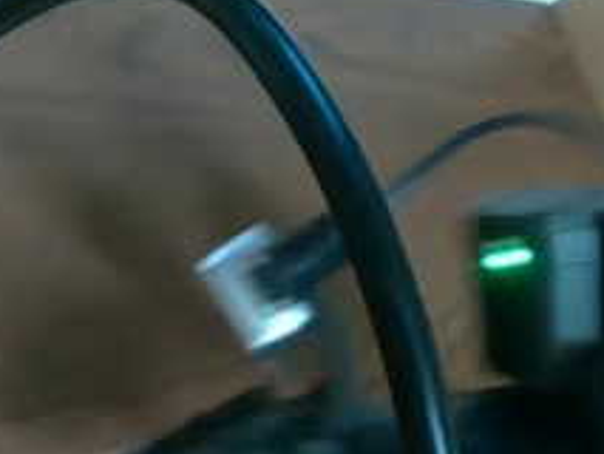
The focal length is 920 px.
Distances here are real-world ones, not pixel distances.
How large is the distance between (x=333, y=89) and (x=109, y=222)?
0.239 meters

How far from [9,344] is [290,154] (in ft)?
0.806

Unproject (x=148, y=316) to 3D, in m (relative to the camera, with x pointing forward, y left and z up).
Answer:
(0.530, 0.082, -0.049)

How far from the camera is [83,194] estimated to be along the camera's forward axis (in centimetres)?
54.0

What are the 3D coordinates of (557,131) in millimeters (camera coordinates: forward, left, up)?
(891, -255, 95)

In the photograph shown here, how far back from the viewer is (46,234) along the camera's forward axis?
1.690 feet

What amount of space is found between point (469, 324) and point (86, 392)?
303 mm

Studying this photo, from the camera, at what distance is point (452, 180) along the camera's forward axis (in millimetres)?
750

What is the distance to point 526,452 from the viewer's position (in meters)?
0.299

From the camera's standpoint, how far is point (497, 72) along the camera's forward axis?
2.863 ft

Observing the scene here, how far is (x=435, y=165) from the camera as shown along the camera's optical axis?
0.747 m

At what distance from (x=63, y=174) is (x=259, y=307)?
25.7 centimetres

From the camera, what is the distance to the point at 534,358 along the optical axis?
0.295 metres

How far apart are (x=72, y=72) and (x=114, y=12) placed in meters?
0.064

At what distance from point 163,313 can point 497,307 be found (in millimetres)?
275

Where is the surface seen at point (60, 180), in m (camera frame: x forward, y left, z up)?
(0.536, 0.131, 0.026)

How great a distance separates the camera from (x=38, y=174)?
52.9cm

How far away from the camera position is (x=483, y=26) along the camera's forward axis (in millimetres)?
893
